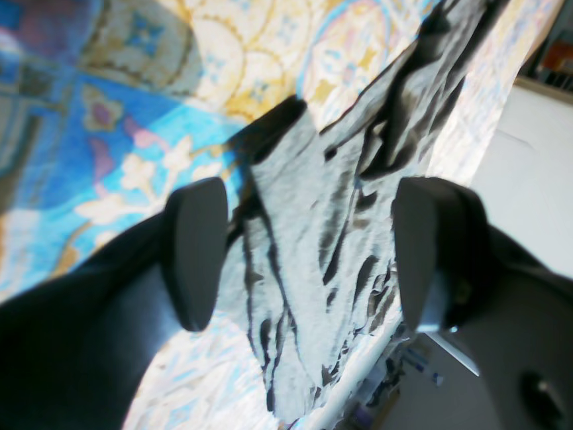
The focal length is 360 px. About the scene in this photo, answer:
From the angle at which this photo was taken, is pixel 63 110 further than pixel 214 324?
No

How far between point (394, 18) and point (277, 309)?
214 mm

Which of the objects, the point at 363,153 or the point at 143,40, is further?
the point at 363,153

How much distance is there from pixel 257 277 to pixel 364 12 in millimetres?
164

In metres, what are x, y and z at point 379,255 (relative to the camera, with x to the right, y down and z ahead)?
(0.119, 0.051, 0.448)

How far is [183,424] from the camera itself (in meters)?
0.277

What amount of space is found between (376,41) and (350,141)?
0.062 m

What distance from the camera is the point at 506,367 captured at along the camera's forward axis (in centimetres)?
6.8

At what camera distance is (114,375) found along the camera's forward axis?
0.237 feet

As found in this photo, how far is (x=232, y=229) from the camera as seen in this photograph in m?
0.193

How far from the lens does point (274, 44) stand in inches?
6.13

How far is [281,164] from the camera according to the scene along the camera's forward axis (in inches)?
7.18

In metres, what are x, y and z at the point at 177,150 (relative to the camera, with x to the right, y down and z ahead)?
(-0.041, -0.025, 0.144)

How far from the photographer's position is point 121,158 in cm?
12.7

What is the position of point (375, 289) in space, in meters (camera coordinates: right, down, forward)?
(0.135, 0.111, 0.525)

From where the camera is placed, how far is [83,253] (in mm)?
134

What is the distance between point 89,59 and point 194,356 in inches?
7.33

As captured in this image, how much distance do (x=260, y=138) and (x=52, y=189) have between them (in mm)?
90

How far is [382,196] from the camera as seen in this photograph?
34.0 centimetres

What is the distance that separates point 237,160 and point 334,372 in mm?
533

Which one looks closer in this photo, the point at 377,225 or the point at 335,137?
the point at 335,137

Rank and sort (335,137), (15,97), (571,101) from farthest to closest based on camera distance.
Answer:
(571,101) → (335,137) → (15,97)

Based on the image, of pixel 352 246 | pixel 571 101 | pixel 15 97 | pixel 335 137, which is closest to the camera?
pixel 15 97
